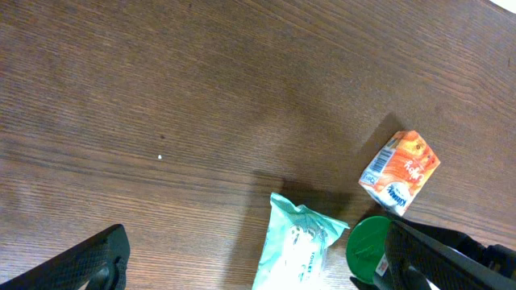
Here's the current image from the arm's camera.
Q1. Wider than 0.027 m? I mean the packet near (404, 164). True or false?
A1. True

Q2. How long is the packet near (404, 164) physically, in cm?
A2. 8.1 cm

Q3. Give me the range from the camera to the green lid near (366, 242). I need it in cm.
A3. 25.6 cm

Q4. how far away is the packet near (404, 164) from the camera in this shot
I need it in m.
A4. 0.260 m

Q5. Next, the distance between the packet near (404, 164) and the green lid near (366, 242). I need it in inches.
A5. 3.4 in

